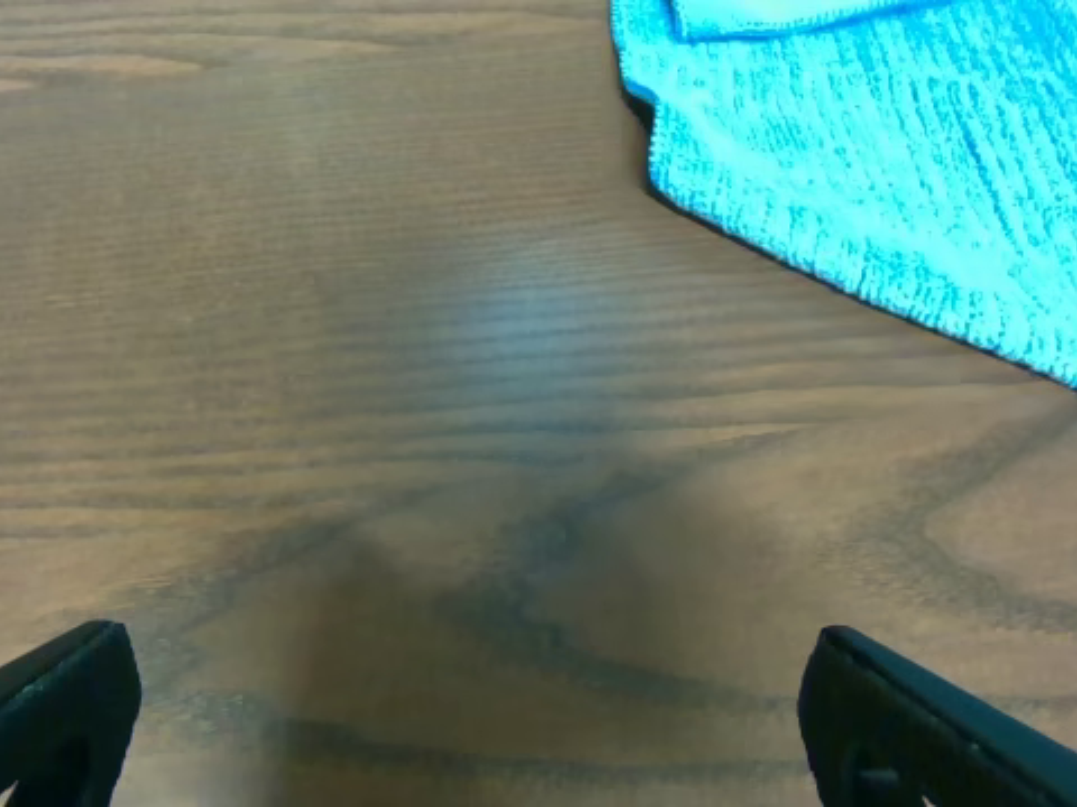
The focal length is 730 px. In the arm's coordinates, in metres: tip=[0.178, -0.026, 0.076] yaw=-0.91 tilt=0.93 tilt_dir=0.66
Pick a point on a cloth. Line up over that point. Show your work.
Cloth: pixel (923, 146)
Spot straight below the gripper: (455, 714)
Gap right in the picture ≈ 0.164 m
Gap up in the picture ≈ 0.188 m
Picture right, in the arm's axes = (cos(yaw), sin(yaw)) = (cos(-0.91), sin(-0.91)) = (0.614, -0.790)
Picture up, in the arm's axes = (-sin(yaw), cos(yaw)) = (0.790, 0.614)
Move = gap right × picture right + gap up × picture up = 0.164 × (0.614, -0.790) + 0.188 × (0.790, 0.614) = (0.249, -0.014) m
New position = tip + move = (0.178, -0.026) + (0.249, -0.014) = (0.427, -0.040) m
Length of the move = √(0.249² + (-0.014)²) = 0.249 m
Lined up already (within 0.02 m)? 0.249 ≥ 0.02, so no
